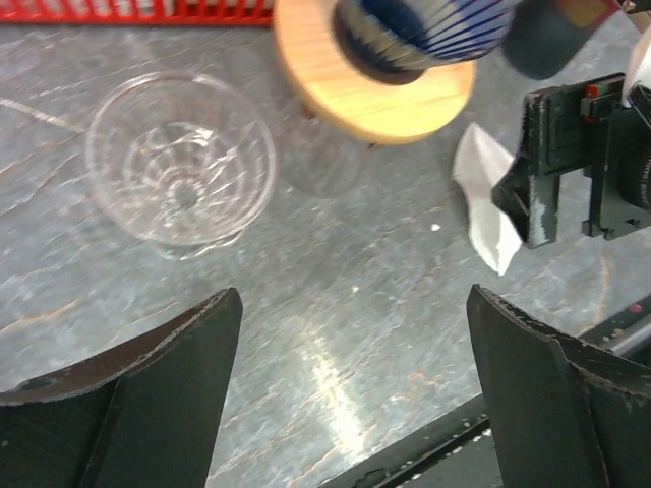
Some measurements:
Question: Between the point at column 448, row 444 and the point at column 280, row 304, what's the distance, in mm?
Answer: Close to 182 millimeters.

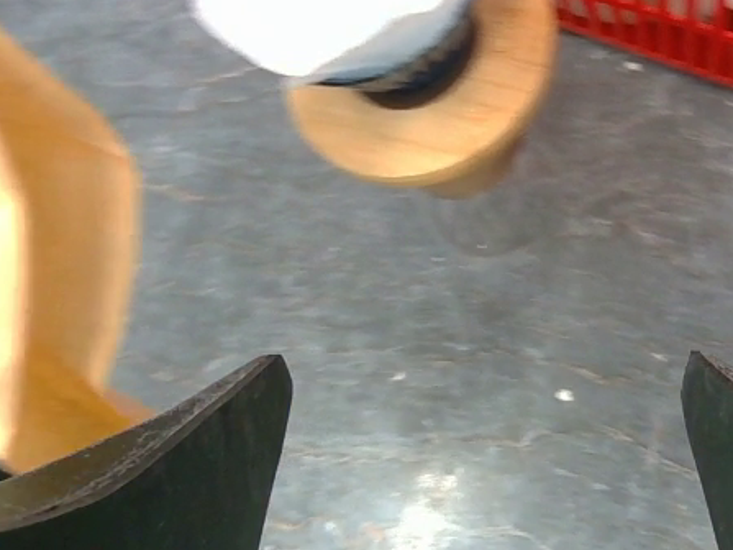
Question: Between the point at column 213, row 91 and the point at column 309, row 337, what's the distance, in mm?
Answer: Close to 207 millimeters.

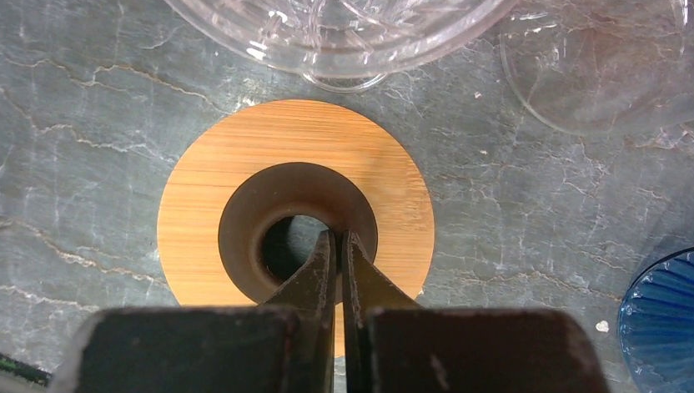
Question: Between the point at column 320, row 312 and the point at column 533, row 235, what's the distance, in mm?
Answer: Close to 141 millimeters.

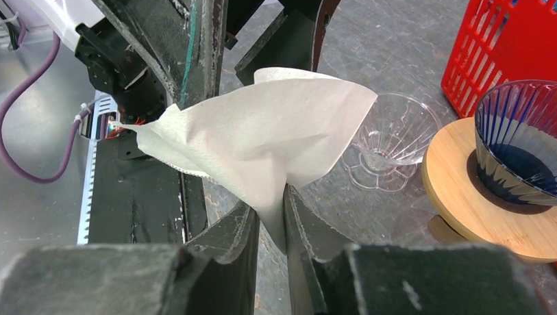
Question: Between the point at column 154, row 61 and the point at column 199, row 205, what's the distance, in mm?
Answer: Close to 289 millimeters.

